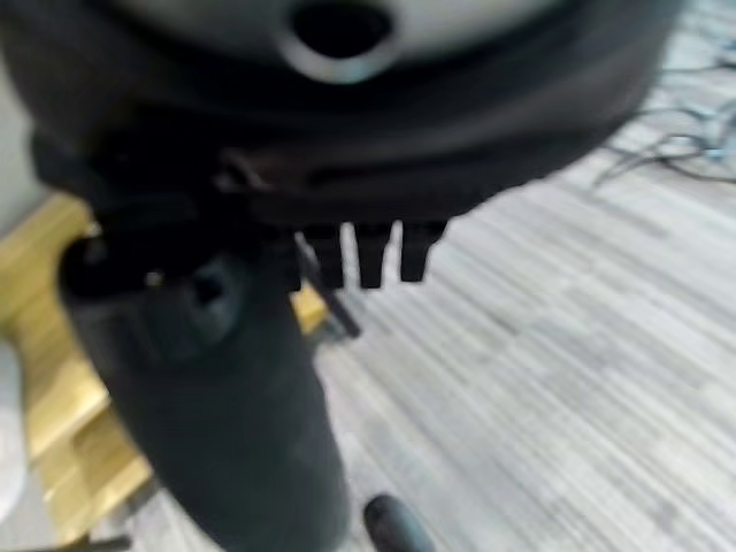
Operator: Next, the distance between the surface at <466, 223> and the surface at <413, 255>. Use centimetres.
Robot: 57.0 centimetres
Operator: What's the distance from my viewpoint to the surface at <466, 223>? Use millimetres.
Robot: 654 millimetres
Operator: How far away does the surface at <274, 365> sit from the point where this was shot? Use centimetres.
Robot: 8.0 centimetres
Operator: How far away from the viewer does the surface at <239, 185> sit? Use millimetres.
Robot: 62 millimetres
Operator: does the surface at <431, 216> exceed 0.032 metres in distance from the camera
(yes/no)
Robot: Yes
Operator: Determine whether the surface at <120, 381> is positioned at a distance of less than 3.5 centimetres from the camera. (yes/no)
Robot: No
